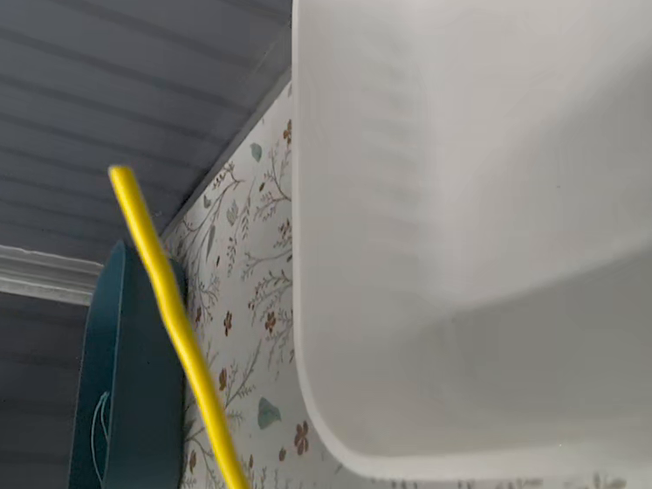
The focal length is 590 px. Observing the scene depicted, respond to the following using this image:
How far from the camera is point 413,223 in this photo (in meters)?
0.259

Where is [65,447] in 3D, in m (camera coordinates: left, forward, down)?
(0.353, 0.761, 0.254)

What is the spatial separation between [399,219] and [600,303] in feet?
0.282

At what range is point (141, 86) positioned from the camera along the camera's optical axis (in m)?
0.500

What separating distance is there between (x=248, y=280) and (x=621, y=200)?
0.285 m

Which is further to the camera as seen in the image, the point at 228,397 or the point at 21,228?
the point at 21,228

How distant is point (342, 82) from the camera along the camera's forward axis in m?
0.269

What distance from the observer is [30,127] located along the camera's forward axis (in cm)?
53.8

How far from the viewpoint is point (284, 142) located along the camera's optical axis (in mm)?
423

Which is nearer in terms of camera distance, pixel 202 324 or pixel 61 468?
pixel 202 324

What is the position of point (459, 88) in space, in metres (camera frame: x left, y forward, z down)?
(-0.056, 0.266, -0.065)

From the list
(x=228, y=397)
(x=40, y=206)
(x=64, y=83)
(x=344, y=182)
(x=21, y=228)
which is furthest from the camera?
(x=21, y=228)

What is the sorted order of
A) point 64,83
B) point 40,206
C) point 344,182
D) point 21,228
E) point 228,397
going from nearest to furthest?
point 344,182, point 228,397, point 64,83, point 40,206, point 21,228

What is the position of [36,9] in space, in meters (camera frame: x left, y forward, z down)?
(0.222, 0.412, -0.168)

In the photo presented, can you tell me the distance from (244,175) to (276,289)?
0.125m

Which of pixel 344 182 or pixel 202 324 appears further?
pixel 202 324

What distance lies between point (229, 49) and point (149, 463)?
31.7 centimetres

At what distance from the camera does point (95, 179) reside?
0.632 metres

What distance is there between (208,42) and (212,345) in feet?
0.755

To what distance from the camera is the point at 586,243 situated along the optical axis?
0.201 metres

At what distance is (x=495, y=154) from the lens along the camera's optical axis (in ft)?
0.791

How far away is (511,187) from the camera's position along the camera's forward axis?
0.757ft

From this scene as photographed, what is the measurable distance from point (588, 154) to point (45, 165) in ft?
1.836
